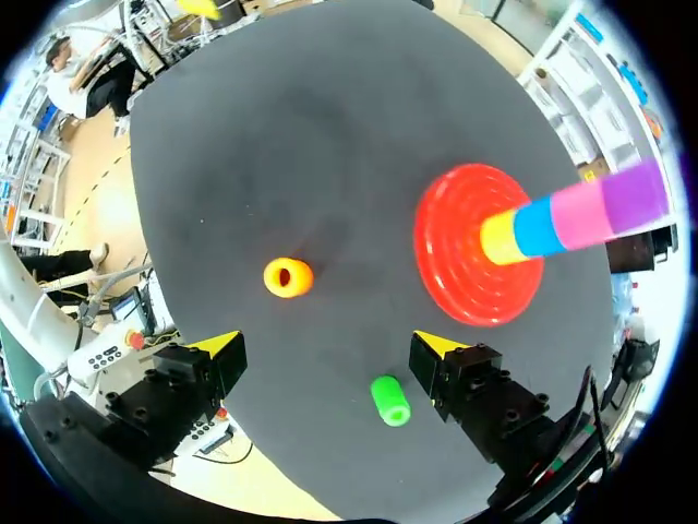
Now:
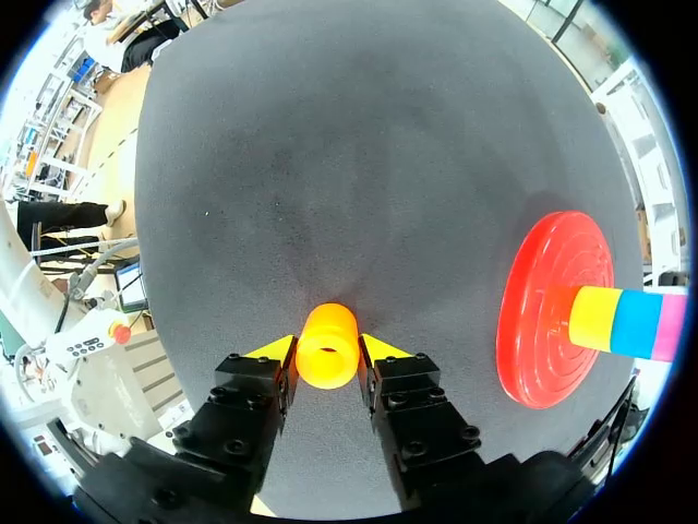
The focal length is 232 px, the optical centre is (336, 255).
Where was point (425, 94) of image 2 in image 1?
[345, 108]
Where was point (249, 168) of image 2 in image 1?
[231, 178]
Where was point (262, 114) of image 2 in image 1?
[235, 140]
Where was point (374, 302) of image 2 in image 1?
[322, 250]
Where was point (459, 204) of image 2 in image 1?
[372, 178]
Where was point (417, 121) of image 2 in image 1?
[339, 129]
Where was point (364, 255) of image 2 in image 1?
[311, 221]
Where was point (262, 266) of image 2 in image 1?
[247, 240]
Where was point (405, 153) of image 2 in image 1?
[331, 152]
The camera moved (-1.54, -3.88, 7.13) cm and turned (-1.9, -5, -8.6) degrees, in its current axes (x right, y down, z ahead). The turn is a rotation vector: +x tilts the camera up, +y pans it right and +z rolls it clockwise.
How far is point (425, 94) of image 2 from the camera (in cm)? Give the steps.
Same point in image 1: (345, 108)
Lens distortion: too large to triangulate
Depth by eye ~ 13.4 cm
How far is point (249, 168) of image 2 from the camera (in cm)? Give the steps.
Same point in image 1: (231, 178)
Lens distortion: too large to triangulate
Depth by eye ~ 14.4 cm
